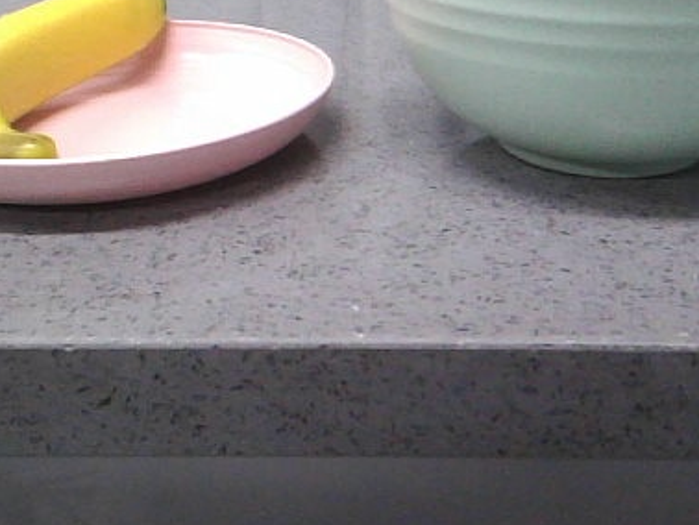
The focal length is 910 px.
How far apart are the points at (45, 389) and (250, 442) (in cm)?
6.0
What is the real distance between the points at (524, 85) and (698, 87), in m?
0.055
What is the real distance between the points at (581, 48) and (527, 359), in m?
0.101
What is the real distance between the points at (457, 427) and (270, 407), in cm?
5.4
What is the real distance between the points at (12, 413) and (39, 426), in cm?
0.9
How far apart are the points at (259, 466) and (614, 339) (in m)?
0.120
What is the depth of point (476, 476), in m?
0.293
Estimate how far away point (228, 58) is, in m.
0.464
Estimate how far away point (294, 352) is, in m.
0.253
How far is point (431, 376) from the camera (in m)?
0.254
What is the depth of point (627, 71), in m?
0.288
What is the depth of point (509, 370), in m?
0.253
